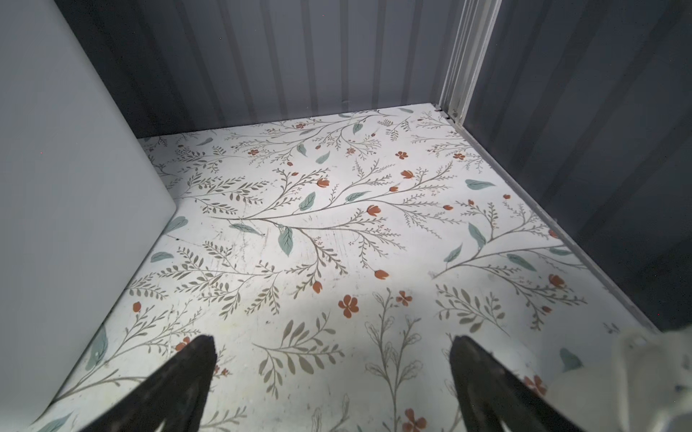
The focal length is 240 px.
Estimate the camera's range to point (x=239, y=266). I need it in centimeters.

About 22.8 centimeters.

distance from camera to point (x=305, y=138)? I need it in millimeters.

About 375 millimeters.

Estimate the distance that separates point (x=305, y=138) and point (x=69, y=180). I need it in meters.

About 0.262 meters.

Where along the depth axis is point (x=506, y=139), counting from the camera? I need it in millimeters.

About 358 millimeters.

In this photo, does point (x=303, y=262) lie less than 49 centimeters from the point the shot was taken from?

Yes.

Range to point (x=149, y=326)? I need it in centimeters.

About 19.5 centimeters.

